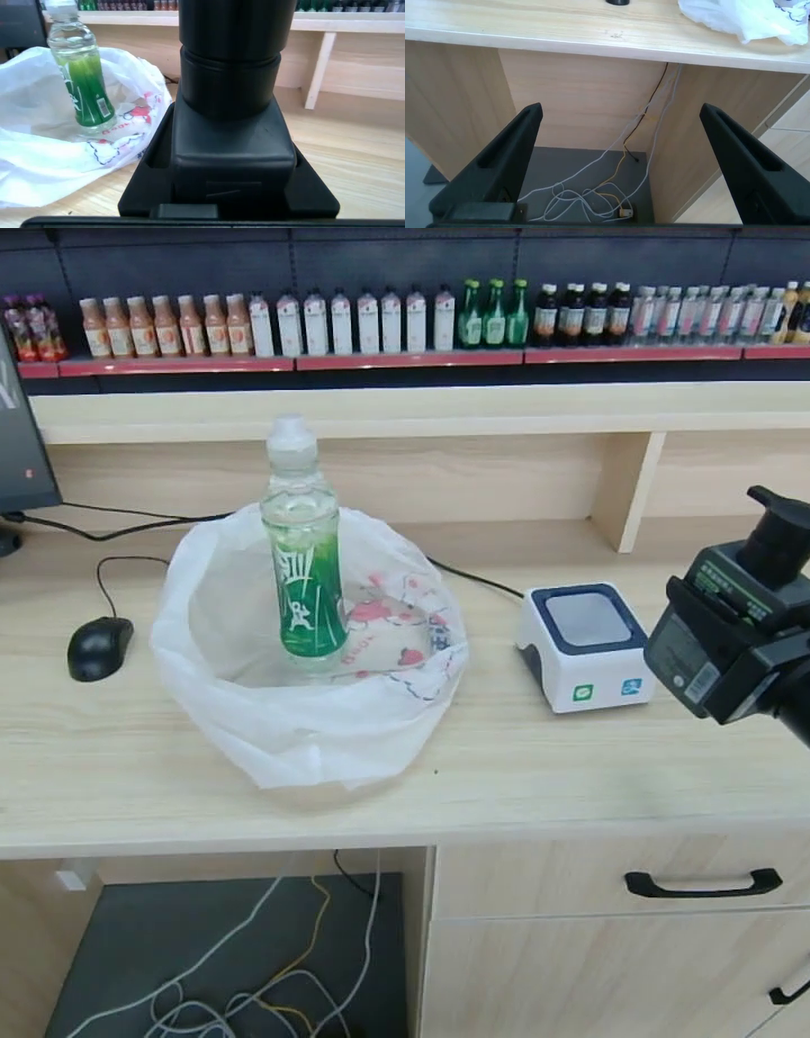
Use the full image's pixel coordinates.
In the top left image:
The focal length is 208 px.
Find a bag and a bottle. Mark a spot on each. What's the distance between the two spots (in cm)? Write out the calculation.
Bag: at (39, 158), depth ≈ 27.7 cm
Bottle: at (79, 75), depth ≈ 32.4 cm
Difference in the image plane ≈ 12.2 cm
Depth difference = 32.4 − 27.7 = 4.7 cm
Total distance = √(difference in the image plane² + depth difference²) = √(12.2² + 4.7²) = 13.1 cm
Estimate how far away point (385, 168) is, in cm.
29.7
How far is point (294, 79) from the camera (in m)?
0.51
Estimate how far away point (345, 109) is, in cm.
42.9
